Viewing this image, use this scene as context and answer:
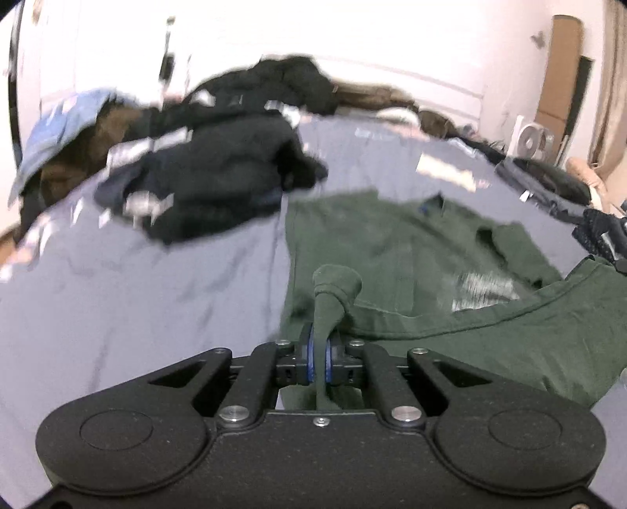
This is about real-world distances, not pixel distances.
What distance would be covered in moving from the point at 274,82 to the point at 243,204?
1094 mm

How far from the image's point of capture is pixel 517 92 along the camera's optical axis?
5.067ft

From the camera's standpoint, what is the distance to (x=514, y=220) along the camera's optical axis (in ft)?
1.973

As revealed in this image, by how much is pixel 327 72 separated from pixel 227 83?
0.606 meters

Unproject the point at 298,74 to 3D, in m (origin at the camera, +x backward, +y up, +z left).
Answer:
(-1.166, 0.847, 0.112)

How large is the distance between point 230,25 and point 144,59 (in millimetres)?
593

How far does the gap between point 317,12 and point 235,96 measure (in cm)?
79.4

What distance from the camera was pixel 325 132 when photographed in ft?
3.085

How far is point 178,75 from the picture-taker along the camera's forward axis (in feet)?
4.542

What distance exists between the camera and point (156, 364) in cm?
21.0

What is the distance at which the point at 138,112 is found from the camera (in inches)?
31.05

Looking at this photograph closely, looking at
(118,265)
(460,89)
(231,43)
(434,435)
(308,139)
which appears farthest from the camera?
(460,89)

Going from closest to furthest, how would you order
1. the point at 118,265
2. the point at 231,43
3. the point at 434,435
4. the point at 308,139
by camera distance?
1. the point at 434,435
2. the point at 118,265
3. the point at 308,139
4. the point at 231,43

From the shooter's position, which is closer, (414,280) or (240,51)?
(414,280)

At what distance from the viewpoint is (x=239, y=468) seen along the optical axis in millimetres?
44

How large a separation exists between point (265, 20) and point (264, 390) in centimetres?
184.0

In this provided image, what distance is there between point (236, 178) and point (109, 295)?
0.223m

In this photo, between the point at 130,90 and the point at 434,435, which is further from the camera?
the point at 130,90

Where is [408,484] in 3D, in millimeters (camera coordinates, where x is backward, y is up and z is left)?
(-40, -41, -16)

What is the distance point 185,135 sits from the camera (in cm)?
42.1

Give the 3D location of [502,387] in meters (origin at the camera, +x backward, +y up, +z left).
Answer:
(-0.065, -0.036, -0.050)

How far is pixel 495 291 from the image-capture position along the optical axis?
336 millimetres

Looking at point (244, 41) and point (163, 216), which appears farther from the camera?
point (244, 41)
